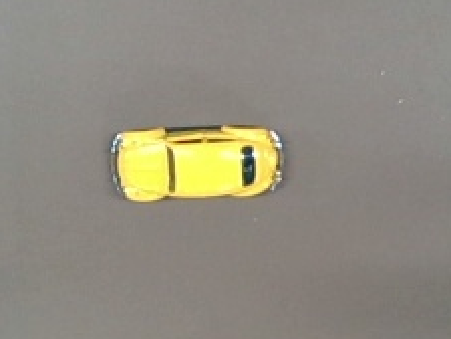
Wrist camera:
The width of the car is 4.3 centimetres.
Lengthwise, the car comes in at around 11.3 centimetres.
